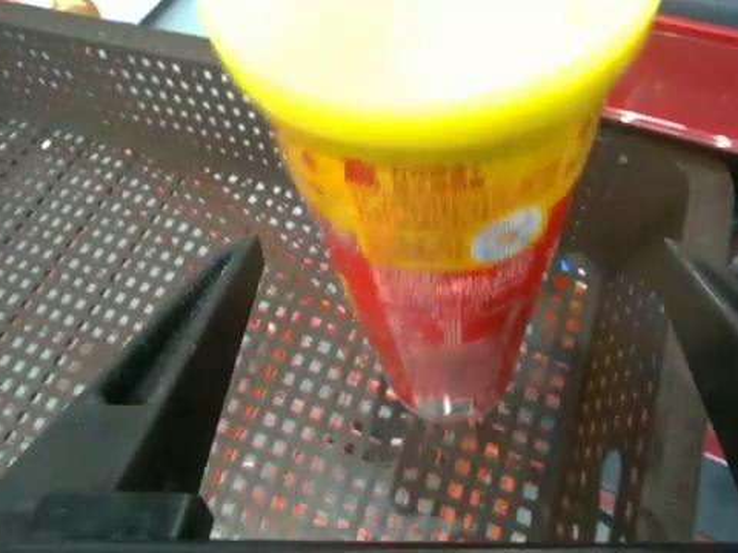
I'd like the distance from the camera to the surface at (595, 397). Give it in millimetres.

225 mm

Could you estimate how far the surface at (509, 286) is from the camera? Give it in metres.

0.106 m

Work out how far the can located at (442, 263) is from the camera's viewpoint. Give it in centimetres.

9.3 cm

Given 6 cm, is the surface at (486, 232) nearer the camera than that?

no

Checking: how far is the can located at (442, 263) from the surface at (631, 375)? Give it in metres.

0.145 m

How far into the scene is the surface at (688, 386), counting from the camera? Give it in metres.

0.163 m

